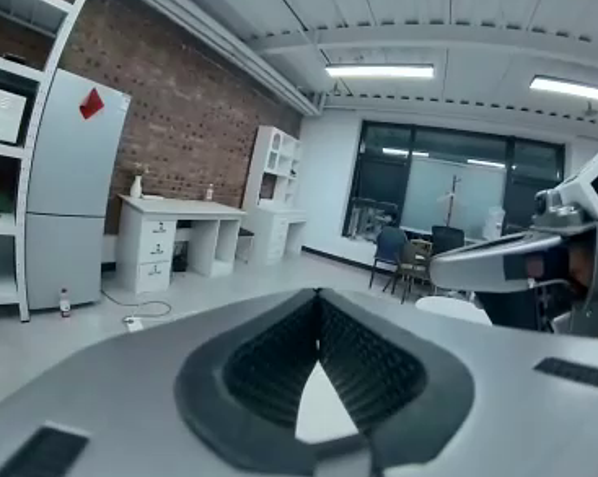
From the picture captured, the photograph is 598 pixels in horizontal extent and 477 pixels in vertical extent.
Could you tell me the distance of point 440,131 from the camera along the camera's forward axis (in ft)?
11.537

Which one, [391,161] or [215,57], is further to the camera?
[391,161]

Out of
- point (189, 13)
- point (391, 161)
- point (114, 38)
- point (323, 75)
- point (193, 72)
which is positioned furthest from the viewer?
point (391, 161)

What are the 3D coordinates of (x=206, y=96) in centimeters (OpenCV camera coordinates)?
(-110.2, -157.1, 241.2)

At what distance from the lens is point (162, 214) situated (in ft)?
6.329

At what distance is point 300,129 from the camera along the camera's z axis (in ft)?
14.037

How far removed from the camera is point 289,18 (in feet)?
6.254

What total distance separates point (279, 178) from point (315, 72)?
1.810 metres

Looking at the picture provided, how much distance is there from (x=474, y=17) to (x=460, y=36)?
22.7 centimetres

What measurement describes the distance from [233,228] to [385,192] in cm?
265.1

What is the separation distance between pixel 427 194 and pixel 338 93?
2.347 meters

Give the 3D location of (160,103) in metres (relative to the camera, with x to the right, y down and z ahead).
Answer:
(-1.408, -1.261, 2.011)

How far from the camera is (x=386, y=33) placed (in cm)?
170.4

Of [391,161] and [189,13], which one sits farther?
[391,161]

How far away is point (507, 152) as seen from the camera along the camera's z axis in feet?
10.041

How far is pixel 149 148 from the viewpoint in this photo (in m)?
2.118

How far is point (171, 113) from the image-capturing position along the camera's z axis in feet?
7.075

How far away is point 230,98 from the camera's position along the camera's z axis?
2.714 metres

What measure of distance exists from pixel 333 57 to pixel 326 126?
1.544 metres

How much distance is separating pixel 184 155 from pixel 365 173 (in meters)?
2.998

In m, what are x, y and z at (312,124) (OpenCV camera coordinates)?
(0.233, -2.087, 4.180)

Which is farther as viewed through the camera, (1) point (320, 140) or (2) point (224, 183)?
(1) point (320, 140)

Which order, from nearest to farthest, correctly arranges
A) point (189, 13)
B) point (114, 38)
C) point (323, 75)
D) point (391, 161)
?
point (114, 38)
point (189, 13)
point (323, 75)
point (391, 161)
